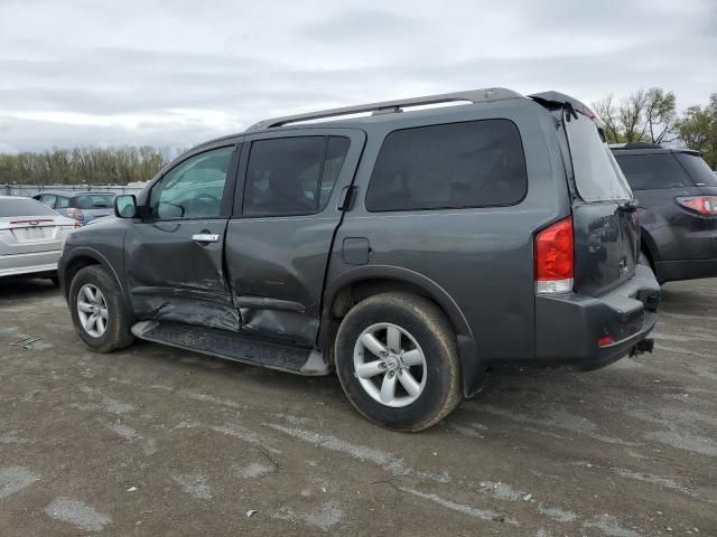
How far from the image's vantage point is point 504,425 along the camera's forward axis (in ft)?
11.2

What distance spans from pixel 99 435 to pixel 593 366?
9.39 feet

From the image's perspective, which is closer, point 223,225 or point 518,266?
point 518,266

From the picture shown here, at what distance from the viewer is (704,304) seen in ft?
21.4

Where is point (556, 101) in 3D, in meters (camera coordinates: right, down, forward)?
(1.08, -0.91, 3.02)

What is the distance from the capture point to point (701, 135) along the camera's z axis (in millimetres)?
46375

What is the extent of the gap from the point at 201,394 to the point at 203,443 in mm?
813

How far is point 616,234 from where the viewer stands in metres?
3.21

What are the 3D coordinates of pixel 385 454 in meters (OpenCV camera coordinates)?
(0.15, 1.03, 3.06)

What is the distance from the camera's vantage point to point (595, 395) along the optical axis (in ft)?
12.6

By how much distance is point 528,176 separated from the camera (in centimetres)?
286

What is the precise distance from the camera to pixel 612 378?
4.16 metres

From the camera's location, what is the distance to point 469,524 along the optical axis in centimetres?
244

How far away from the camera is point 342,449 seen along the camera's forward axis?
3135mm

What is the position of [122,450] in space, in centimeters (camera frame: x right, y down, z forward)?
(-135, 104, 317)

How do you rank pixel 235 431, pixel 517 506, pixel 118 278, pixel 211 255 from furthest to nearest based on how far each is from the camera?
pixel 118 278, pixel 211 255, pixel 235 431, pixel 517 506

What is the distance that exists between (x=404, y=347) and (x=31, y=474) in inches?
83.5

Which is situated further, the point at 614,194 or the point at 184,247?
the point at 184,247

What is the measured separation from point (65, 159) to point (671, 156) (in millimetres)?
73433

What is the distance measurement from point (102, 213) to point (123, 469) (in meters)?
12.9

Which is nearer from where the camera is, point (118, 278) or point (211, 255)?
point (211, 255)

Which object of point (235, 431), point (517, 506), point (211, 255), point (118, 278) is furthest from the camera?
point (118, 278)

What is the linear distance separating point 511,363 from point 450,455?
0.61 meters
